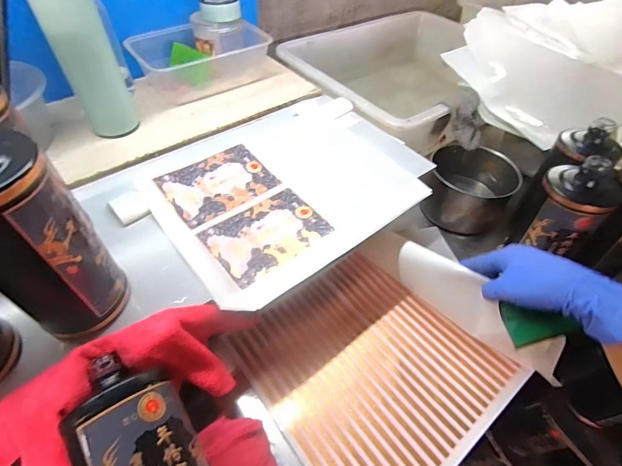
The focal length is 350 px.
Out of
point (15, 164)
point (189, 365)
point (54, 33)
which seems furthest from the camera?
point (54, 33)

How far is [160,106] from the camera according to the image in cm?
54.9

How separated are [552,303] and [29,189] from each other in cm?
41.8

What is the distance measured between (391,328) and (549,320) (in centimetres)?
18.7

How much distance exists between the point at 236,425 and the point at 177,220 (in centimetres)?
22.8

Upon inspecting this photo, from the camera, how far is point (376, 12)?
0.873 meters

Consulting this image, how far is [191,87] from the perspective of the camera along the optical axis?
0.578 metres

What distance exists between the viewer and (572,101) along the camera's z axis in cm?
60.3

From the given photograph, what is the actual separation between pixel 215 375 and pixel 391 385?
0.210m

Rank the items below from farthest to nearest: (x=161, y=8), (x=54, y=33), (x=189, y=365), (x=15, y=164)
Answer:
1. (x=161, y=8)
2. (x=54, y=33)
3. (x=189, y=365)
4. (x=15, y=164)

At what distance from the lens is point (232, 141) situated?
51.2 cm

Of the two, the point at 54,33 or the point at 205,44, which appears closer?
the point at 54,33

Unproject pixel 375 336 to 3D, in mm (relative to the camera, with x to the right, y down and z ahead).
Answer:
(84, 136, 455)

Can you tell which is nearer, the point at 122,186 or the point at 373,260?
the point at 122,186

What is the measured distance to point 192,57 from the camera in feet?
1.877

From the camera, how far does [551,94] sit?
0.625 meters

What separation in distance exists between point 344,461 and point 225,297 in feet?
0.691

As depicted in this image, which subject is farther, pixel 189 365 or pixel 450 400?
pixel 450 400

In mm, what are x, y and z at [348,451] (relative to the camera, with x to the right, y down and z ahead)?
(39, 230, 366)

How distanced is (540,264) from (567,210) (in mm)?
133

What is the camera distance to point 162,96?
0.567 metres

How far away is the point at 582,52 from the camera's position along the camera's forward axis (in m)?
0.727

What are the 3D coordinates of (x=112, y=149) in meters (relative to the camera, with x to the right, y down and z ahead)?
(-0.275, -0.115, 0.482)
